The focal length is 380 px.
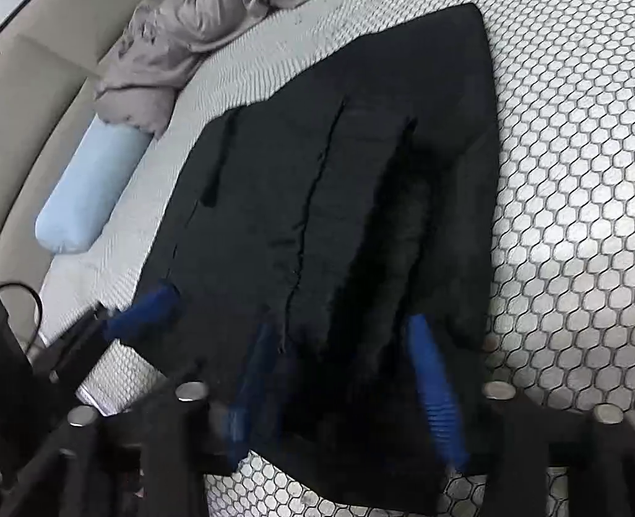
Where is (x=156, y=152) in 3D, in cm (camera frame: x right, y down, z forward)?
(-35.2, -22.3, 75.1)

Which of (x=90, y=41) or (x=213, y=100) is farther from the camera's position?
(x=90, y=41)

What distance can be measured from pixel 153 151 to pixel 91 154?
0.247 metres

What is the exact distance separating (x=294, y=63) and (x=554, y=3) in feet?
1.179

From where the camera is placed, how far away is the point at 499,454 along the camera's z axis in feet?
0.192

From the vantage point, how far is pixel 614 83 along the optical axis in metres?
0.144

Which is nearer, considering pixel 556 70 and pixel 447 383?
pixel 447 383

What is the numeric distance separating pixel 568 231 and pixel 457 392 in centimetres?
11.1

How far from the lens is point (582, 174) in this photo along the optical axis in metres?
0.145

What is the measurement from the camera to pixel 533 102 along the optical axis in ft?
0.581

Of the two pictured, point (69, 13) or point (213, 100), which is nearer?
point (213, 100)

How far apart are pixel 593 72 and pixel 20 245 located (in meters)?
1.515

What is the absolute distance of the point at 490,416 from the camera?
7.0 centimetres

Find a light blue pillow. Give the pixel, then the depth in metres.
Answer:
[91, 189], 0.817 metres

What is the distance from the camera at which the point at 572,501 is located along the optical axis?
52 mm

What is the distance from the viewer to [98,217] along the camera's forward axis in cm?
81.7

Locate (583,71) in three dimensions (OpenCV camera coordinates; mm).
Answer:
(152, -104, 159)

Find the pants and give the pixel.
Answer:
[358, 170]

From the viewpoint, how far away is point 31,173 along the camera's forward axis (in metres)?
1.091
